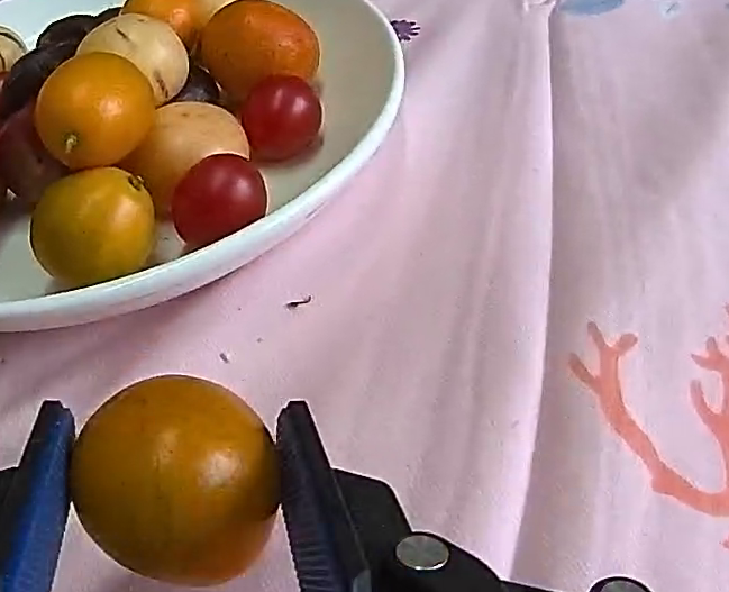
What's the 3D distance the spot at (482, 10) to the orange fruit at (174, 493) (centimeters)? Reply in plain English.
Answer: I'd say 32cm.
What's the 3D distance the spot at (499, 289) to the spot at (663, 161) (centimeters)? Reply in plain English.
Answer: I'd say 9cm.
What's the 3D distance the spot at (226, 14) to the spot at (226, 512) (centimeters)? Reply in plain English.
Answer: I'd say 21cm.
What's the 3D distance the spot at (390, 395) to the spot at (129, 292) (centimeters)? Reply in plain English.
Answer: I'd say 7cm.
Tell me the distance from the camera to the spot at (226, 14). Give it in centimeters. Reply in plain English.
Answer: Roughly 25cm.
Is it the spot at (663, 161) or the spot at (226, 512) that's farther from the camera? Reply in plain English.
Answer: The spot at (663, 161), by depth.
The orange fruit at (174, 493) nearer to the lens than the spot at (482, 10)?
Answer: yep
